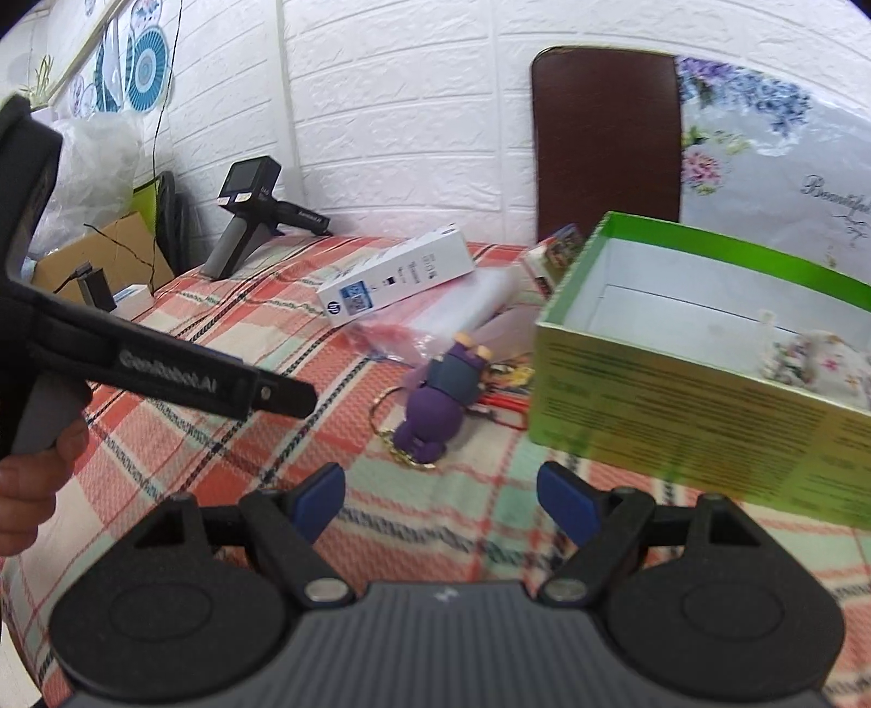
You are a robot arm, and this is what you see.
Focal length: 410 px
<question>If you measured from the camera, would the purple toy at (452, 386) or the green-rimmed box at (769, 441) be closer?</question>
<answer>When the purple toy at (452, 386) and the green-rimmed box at (769, 441) are compared by distance to the camera, the closer is the green-rimmed box.</answer>
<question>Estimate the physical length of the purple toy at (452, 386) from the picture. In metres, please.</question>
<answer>The longest side of the purple toy at (452, 386) is approximately 0.061 m.</answer>
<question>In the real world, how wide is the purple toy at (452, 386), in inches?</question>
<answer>The purple toy at (452, 386) has a width of 1.0 in.</answer>
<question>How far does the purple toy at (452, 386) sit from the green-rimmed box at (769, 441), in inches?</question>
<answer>A straight line from the green-rimmed box at (769, 441) to the purple toy at (452, 386) would be 6.0 in long.</answer>
